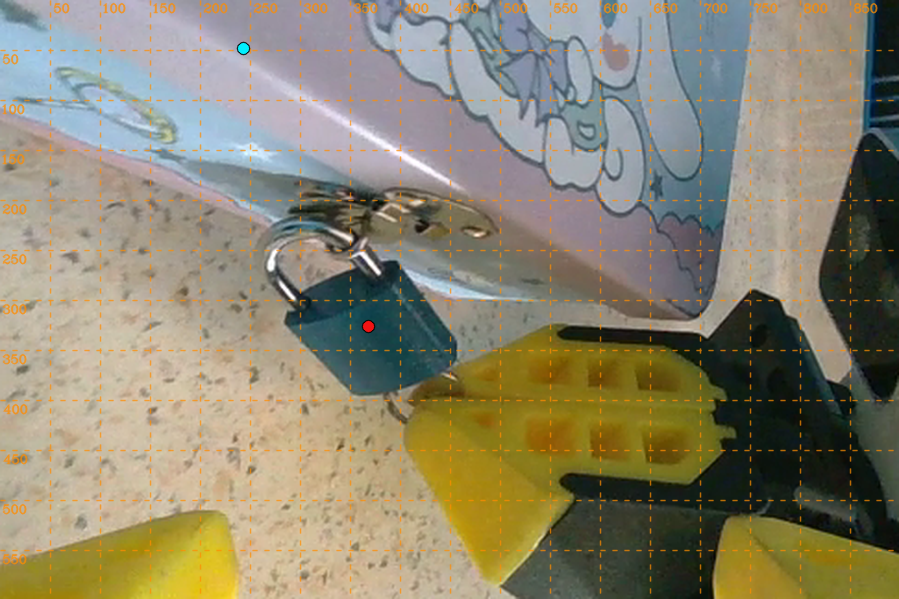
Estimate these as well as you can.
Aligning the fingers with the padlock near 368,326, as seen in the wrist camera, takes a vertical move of 8 mm up.
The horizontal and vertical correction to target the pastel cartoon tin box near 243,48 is 25 mm left and 61 mm up.
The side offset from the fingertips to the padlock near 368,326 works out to 19 mm left.
